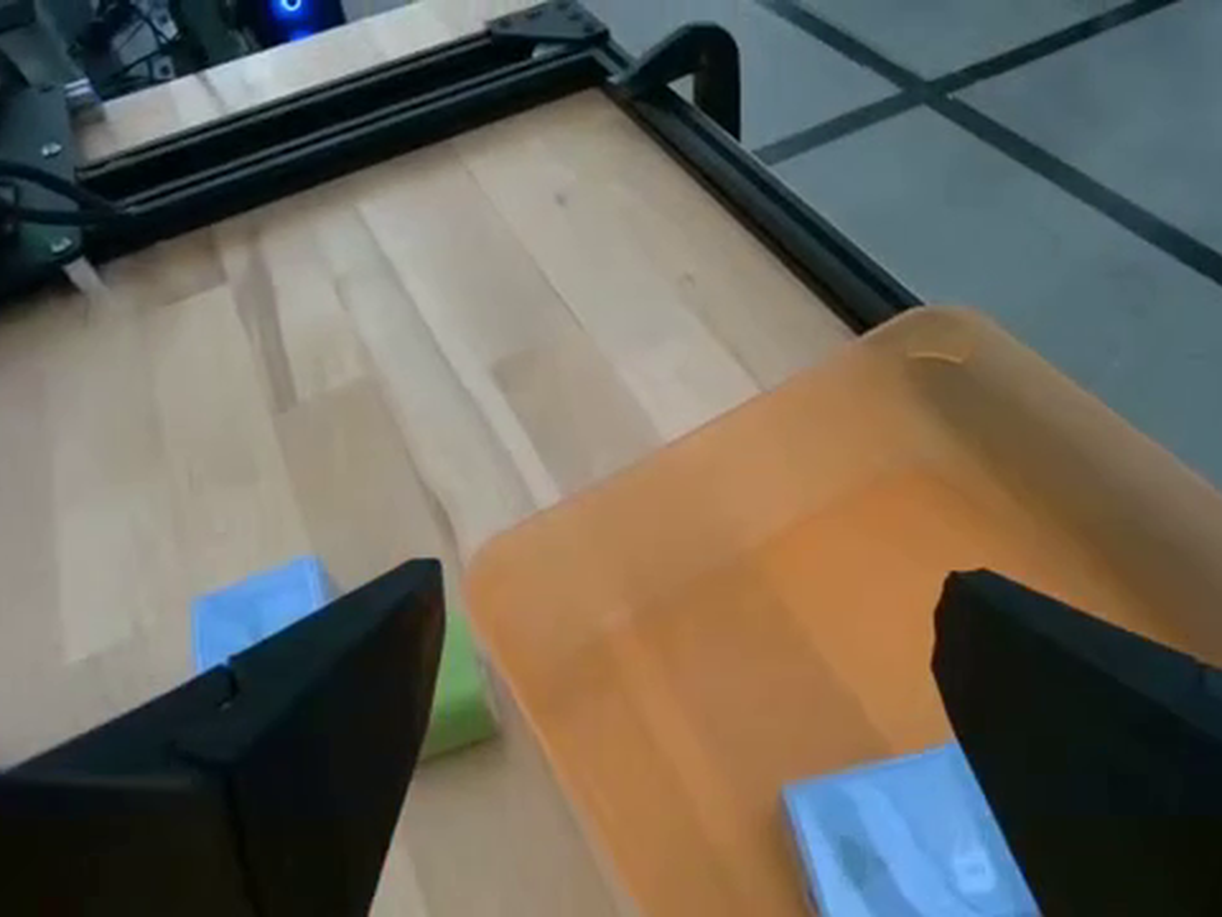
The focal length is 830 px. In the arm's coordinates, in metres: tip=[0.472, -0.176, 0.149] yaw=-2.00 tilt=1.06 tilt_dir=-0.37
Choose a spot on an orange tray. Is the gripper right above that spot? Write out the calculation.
Orange tray: pixel (826, 561)
Where the gripper would land: (717, 882)
Gap right in the image ≈ 0.045 m
Gap up in the image ≈ 0.101 m
Image right, in the arm's axes = (cos(yaw), sin(yaw)) = (cos(-2.00), sin(-2.00)) = (-0.416, -0.909)
Image up, in the arm's axes = (-sin(yaw), cos(yaw)) = (0.909, -0.416)
Move = gap right * image right + gap up * image up = 0.045 * (-0.416, -0.909) + 0.101 * (0.909, -0.416) = (0.073, -0.083) m
Target = tip + move = (0.472, -0.176) + (0.073, -0.083) = (0.545, -0.259) m
Length of the move = sqrt(0.073^2 + (-0.083)^2) = 0.111 m
Lined up (within 0.02 m)? 0.111 >= 0.02, so no
